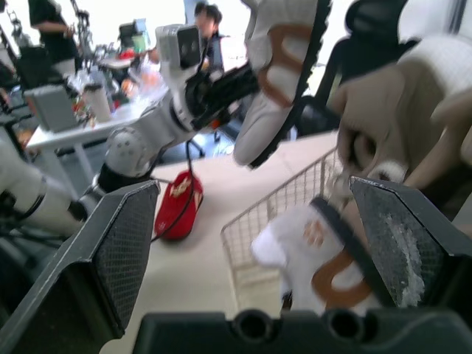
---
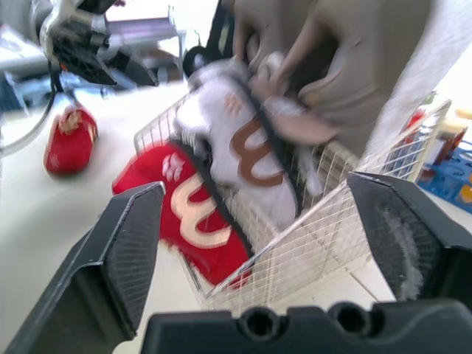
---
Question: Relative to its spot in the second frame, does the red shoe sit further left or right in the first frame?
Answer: right

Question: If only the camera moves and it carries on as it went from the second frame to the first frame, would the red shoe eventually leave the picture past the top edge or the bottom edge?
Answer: the bottom edge

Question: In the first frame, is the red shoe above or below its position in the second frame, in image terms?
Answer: below

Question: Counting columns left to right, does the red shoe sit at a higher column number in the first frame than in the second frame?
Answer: yes

